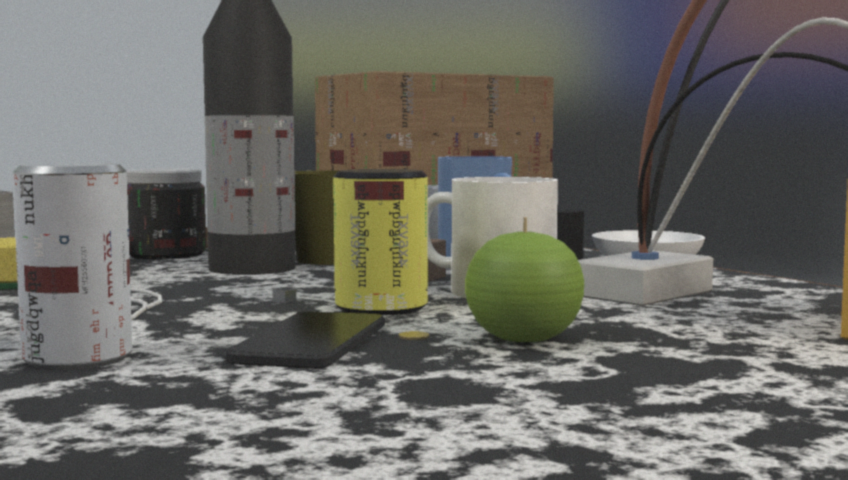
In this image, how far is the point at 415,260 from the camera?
793 mm

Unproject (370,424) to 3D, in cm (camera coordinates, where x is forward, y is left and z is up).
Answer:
(50.2, 2.6, -9.1)

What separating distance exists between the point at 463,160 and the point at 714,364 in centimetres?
45.6

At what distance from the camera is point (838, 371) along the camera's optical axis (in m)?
0.609

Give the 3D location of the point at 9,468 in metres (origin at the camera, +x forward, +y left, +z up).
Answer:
(0.439, 0.178, -0.098)

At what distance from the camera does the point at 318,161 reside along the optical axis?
344.2 centimetres

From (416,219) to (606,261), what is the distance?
0.179m

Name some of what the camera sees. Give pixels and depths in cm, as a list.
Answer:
- can (72, 264): 60.4 cm
- phone (306, 340): 65.9 cm

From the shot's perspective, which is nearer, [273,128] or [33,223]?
[33,223]

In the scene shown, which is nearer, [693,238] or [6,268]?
[6,268]

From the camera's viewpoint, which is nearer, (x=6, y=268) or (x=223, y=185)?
(x=6, y=268)

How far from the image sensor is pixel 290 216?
102.6 cm

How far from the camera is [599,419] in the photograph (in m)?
0.510

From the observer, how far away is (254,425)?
0.501m

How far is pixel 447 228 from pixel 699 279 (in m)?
0.276

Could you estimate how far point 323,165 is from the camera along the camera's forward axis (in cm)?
341.3

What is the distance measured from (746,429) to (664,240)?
61.4 cm

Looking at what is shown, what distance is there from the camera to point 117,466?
0.441m
